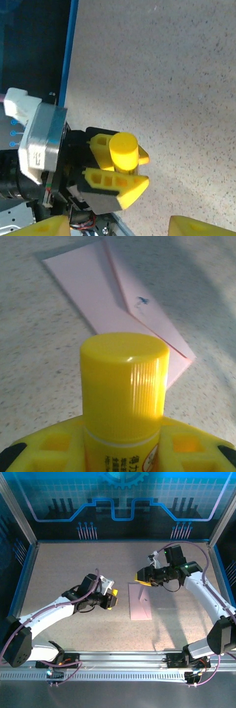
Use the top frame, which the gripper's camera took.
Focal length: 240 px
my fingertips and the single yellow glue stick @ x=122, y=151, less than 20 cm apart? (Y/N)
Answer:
Y
